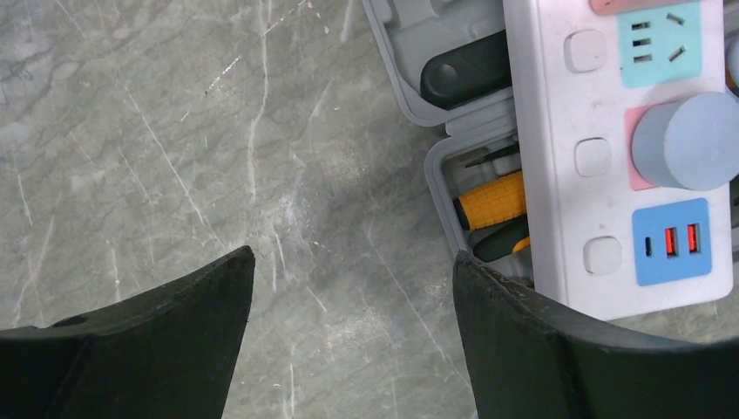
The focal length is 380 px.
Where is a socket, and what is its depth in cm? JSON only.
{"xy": [661, 39], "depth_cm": 14.8}
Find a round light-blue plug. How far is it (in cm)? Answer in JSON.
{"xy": [686, 134], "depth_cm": 13.7}
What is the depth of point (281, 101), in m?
0.21
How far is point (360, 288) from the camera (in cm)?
22.8
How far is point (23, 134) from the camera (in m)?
0.22
